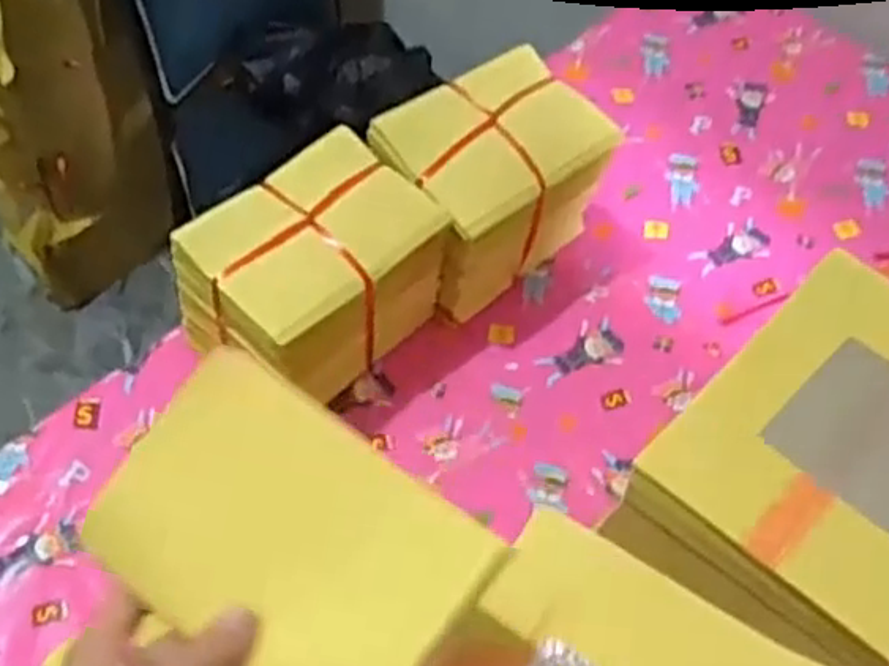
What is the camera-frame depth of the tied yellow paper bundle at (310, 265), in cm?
76.6
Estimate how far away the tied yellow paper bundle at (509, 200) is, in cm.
82.2
